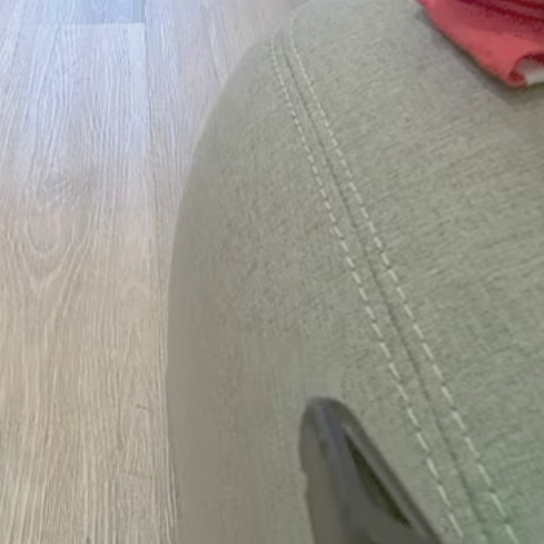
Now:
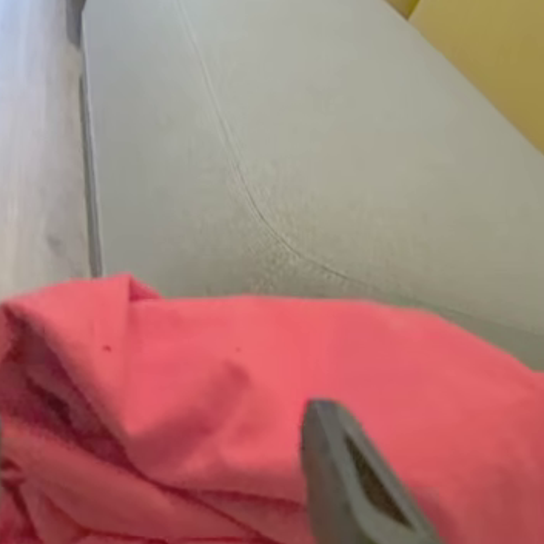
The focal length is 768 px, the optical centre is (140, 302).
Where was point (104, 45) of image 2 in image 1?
out of view
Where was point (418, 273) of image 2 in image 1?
out of view
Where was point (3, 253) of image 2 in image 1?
hidden
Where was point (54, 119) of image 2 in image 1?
out of view
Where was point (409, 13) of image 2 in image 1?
out of view
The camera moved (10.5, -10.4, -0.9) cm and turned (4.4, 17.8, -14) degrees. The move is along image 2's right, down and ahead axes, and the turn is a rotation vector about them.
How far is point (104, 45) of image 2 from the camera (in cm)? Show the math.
Same point in image 1: out of view, so can't triangulate
Estimated depth ≈ 118.2 cm
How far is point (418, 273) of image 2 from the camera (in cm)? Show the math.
Same point in image 1: out of view, so can't triangulate
Estimated depth ≈ 58.0 cm
